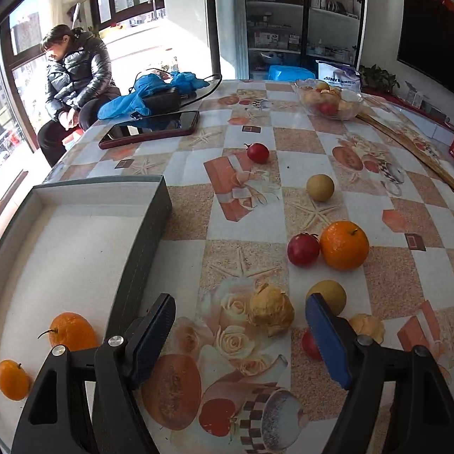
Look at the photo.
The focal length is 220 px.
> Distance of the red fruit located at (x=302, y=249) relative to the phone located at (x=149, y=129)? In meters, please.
Roughly 0.283 meters.
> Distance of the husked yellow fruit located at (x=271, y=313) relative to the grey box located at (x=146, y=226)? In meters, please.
Roughly 0.101 meters.
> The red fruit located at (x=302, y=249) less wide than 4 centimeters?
yep
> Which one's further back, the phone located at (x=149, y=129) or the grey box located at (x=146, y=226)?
Farther: the phone
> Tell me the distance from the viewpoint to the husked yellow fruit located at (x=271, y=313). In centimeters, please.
Around 11.4 centimeters.
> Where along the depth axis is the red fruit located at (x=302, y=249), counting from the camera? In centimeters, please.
Somewhere near 14.3 centimeters.
